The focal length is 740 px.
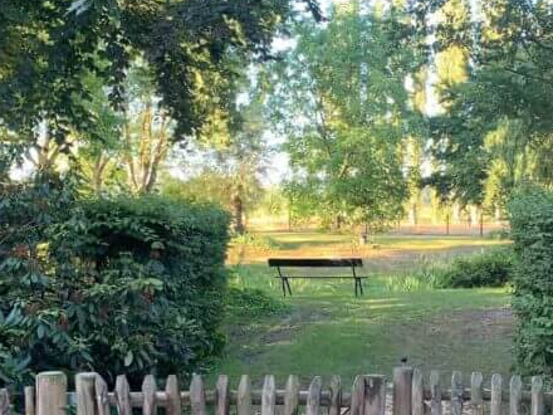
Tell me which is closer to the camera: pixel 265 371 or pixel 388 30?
pixel 265 371

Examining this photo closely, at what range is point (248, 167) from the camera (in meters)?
37.6

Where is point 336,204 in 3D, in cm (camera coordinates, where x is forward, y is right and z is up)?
(3273, 266, 11)

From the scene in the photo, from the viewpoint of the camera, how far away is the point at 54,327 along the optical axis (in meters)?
5.61

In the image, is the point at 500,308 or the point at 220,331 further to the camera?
the point at 500,308

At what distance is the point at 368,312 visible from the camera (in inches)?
560

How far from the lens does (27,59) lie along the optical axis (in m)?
12.2

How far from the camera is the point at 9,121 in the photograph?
12.0 m

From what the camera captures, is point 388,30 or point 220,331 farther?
point 388,30

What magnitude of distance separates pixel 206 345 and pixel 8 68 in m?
6.35

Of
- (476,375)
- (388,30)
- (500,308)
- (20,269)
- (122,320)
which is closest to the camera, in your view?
(476,375)

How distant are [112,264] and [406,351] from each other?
472 cm

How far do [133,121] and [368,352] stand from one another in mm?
24926

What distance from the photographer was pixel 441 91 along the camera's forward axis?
2803 centimetres

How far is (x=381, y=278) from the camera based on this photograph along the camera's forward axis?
21420mm

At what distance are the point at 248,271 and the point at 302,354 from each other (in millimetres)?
11101

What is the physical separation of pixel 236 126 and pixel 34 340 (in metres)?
14.0

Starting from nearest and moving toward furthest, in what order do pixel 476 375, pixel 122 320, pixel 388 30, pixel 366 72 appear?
1. pixel 476 375
2. pixel 122 320
3. pixel 388 30
4. pixel 366 72

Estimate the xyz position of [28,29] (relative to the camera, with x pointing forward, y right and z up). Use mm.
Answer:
(13644, -4089, 2948)

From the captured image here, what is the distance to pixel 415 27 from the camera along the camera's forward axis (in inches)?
701

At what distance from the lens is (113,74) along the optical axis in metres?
12.7

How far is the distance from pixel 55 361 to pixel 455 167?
80.6ft

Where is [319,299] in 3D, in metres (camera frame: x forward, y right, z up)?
(17.23, 1.02, -2.15)
